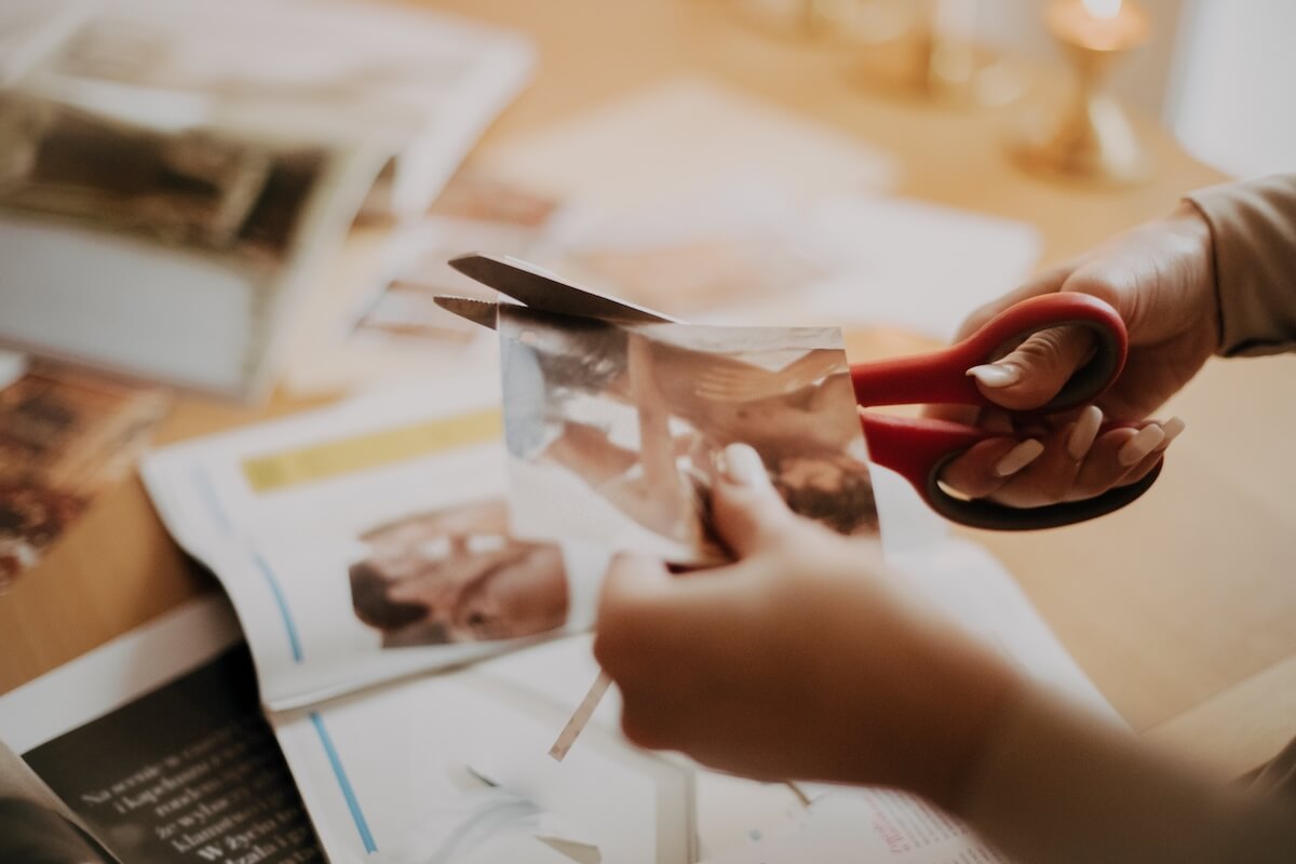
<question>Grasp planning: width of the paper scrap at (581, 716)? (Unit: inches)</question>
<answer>0.2 in</answer>
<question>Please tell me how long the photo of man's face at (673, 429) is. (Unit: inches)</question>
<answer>4.0 in</answer>
